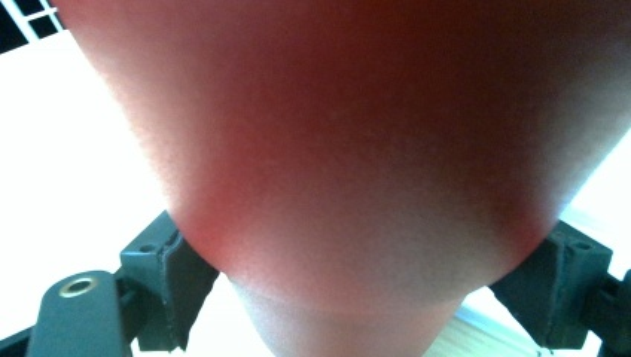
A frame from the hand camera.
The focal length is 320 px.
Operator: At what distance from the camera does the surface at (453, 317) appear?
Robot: 15.7 centimetres
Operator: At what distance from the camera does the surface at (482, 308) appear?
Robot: 16.0 centimetres
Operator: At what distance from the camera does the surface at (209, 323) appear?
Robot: 15.9 centimetres
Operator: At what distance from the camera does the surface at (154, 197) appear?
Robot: 21.3 centimetres
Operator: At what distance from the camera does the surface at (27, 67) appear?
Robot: 33.0 centimetres
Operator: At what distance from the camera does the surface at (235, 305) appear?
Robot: 16.5 centimetres
